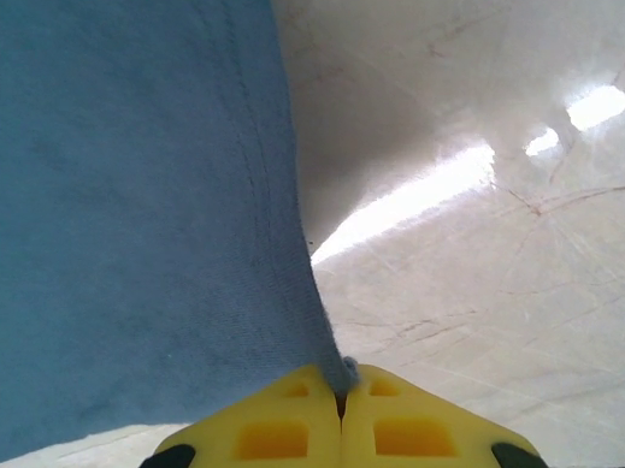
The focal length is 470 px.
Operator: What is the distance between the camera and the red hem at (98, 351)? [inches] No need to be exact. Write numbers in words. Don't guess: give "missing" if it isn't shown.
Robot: missing
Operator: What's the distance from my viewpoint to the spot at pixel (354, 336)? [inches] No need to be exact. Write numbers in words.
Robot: Six inches
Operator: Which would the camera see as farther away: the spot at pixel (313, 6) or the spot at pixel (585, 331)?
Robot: The spot at pixel (585, 331)
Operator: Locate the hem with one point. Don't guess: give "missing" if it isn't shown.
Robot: (336, 372)
